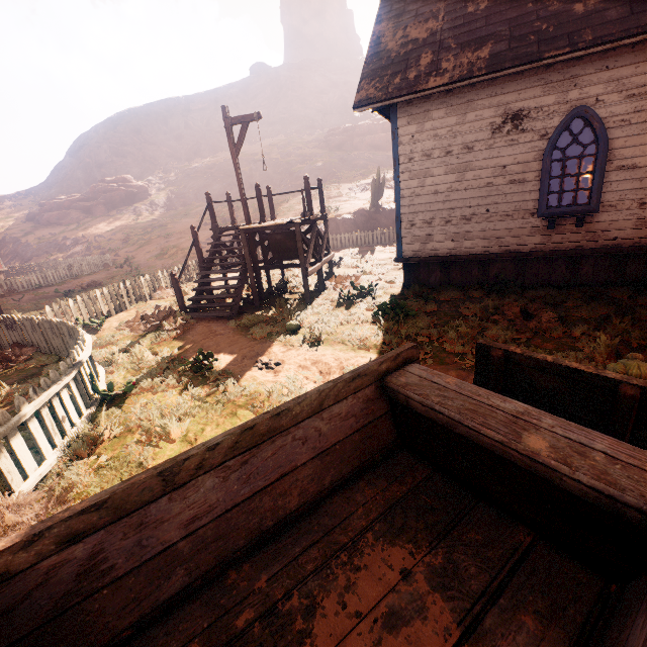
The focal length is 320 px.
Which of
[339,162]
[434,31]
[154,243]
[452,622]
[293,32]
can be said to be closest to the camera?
[452,622]

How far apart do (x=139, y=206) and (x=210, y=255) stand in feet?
137

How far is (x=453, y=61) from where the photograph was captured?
24.7ft

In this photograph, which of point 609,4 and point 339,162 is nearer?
point 609,4

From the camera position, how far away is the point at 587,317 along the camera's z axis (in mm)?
6359

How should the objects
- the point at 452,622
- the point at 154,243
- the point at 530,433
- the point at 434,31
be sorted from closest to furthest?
the point at 452,622 < the point at 530,433 < the point at 434,31 < the point at 154,243

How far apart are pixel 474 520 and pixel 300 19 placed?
9746 centimetres

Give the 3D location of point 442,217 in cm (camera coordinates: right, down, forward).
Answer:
(323, -287, 880)

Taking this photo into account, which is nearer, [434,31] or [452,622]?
[452,622]

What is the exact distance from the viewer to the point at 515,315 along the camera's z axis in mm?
6188

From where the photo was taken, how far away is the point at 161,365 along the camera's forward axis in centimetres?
663

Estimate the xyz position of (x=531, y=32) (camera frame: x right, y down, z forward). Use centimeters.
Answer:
(446, -624, 695)

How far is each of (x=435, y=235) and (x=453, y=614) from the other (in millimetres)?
8854

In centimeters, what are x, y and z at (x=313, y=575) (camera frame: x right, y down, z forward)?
(-5, 128, 164)

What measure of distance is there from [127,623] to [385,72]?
1073 cm

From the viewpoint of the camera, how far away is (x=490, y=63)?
702cm

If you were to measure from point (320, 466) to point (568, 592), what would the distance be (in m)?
1.31

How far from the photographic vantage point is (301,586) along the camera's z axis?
160 centimetres

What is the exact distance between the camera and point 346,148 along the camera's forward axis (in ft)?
143

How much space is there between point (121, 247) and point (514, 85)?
35648mm

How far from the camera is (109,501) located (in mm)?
1435

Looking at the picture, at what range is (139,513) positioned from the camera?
4.95ft

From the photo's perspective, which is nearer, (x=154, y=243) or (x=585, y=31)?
(x=585, y=31)
